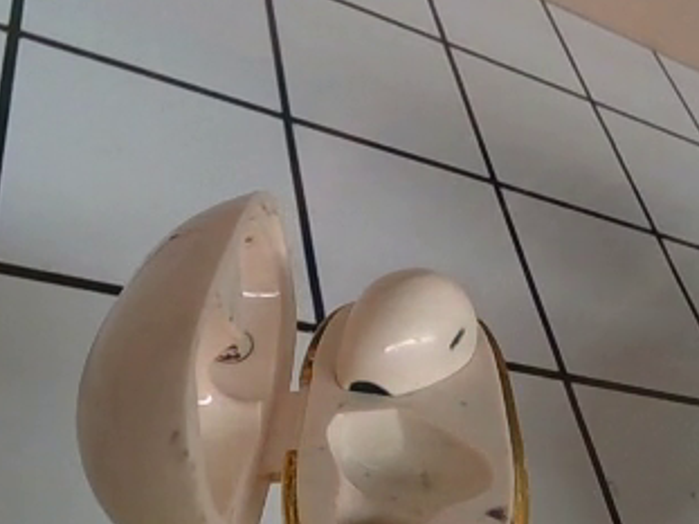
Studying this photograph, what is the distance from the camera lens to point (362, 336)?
95 mm

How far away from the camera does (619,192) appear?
438 millimetres

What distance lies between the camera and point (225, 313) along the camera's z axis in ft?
0.293

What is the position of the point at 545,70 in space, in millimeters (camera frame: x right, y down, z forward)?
(108, -105, 489)

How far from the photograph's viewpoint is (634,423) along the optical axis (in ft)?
1.061

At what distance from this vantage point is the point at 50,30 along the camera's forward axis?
30.4cm

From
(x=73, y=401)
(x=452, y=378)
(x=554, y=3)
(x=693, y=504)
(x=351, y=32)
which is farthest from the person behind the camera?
(x=554, y=3)

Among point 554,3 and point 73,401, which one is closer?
point 73,401

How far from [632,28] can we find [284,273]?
53.3 centimetres

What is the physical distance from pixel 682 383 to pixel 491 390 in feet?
0.958

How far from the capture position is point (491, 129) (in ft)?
1.358

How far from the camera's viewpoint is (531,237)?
0.371 meters

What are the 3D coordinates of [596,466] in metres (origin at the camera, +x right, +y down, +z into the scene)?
(0.084, 0.069, 0.298)

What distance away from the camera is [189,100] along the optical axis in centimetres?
31.7

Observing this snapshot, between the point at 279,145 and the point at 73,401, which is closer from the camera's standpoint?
the point at 73,401

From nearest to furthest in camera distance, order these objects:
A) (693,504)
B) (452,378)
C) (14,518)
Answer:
(452,378)
(14,518)
(693,504)

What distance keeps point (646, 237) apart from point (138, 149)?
250 mm

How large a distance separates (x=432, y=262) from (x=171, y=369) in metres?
0.258

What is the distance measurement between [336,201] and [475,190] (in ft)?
0.256

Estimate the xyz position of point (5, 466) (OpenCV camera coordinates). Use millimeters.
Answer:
(-77, 46, 200)

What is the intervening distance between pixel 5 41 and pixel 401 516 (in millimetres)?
255

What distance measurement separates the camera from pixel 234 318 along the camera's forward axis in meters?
0.096
